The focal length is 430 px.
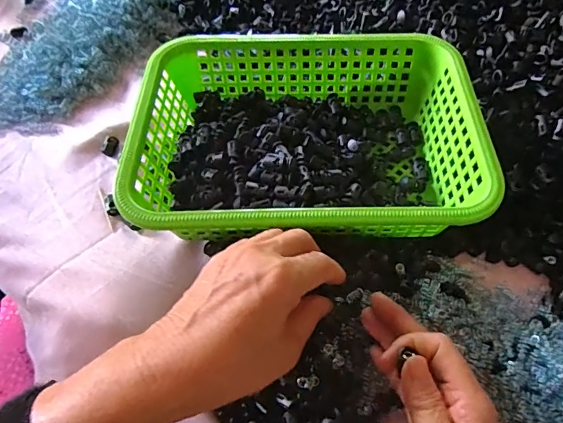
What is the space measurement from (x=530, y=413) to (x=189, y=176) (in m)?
0.329

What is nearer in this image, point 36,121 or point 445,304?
point 445,304

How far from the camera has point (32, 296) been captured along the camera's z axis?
0.368 meters

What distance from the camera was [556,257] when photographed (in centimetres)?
37.3

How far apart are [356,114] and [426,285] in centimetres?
19.8

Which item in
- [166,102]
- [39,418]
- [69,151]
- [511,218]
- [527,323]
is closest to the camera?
[39,418]

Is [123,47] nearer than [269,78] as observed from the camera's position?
No

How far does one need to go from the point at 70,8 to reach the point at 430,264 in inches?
20.95

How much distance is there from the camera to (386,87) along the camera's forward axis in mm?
460

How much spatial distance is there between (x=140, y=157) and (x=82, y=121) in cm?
17.6

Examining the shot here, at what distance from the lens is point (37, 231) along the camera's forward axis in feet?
1.343

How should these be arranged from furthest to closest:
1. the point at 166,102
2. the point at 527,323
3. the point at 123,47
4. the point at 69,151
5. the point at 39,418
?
the point at 123,47 > the point at 69,151 > the point at 166,102 > the point at 527,323 > the point at 39,418

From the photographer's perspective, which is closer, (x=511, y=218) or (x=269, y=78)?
(x=511, y=218)

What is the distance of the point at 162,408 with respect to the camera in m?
0.220

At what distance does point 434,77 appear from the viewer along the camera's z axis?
429mm

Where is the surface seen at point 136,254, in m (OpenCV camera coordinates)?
(-0.128, 0.038, 0.395)

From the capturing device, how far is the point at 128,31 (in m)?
0.550

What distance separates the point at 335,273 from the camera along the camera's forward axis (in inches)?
11.42

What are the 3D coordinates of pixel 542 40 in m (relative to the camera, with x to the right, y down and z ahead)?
(0.241, -0.157, 0.383)

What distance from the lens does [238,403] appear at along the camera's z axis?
0.318 metres

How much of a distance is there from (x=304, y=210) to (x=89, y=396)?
17.3 centimetres

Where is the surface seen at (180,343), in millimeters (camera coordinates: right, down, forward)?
(-52, 68, 231)

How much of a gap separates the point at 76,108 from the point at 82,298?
24.9cm
